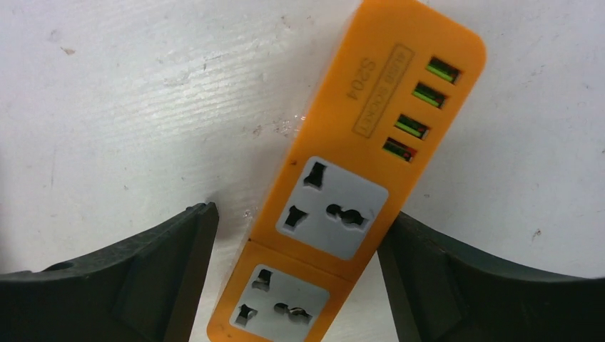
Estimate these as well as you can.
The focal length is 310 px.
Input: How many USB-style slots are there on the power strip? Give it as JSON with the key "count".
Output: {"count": 4}
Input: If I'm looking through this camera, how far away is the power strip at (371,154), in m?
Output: roughly 0.113 m
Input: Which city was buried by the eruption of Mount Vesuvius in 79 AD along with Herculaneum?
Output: Pompeii
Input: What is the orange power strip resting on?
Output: It is resting on a pale, slightly marked surface.
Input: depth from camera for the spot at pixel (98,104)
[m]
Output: roughly 0.136 m
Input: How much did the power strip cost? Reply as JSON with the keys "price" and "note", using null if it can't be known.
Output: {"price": null, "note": "The photo doesn't show what it cost."}
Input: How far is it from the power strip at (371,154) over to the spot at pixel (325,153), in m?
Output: roughly 0.017 m
